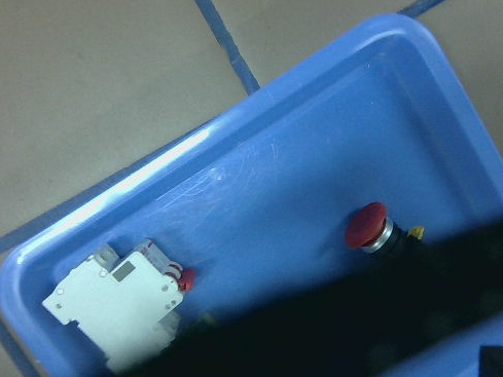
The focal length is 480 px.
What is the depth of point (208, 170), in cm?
32.7
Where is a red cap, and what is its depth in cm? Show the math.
Position in the image: (365, 227)
Opposite edges: (347, 245), (385, 207)
Size in pixels = √((385 - 347)² + (245 - 207)²) = 54 px
Actual size ≈ 3.8 cm
Depth = focal length × actual size / size in pixels = 480 × 3.8 / 54 = 33.8 cm
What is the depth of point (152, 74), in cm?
31.7
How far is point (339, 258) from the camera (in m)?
0.350
